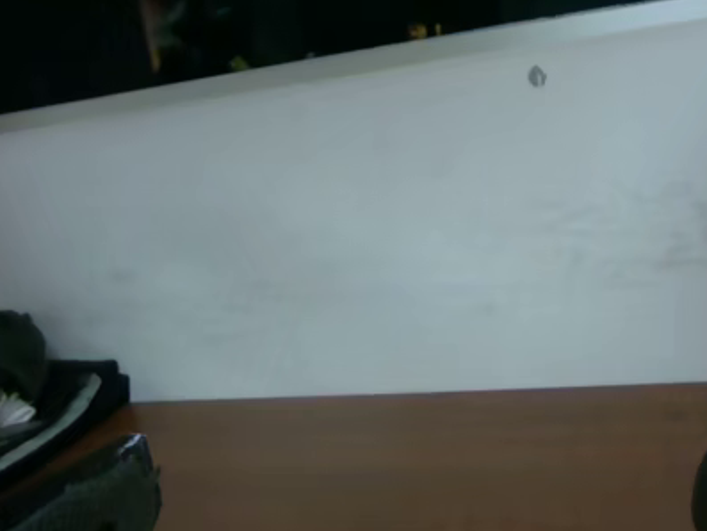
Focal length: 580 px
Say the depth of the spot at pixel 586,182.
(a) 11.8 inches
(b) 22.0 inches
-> b
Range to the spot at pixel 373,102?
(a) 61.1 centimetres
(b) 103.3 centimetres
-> a
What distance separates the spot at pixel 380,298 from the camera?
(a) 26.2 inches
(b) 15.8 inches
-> a
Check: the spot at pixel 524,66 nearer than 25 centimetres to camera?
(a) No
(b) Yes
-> a
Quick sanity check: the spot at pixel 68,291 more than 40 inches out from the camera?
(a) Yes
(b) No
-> b
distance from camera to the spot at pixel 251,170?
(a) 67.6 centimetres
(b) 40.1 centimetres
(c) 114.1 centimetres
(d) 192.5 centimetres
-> a
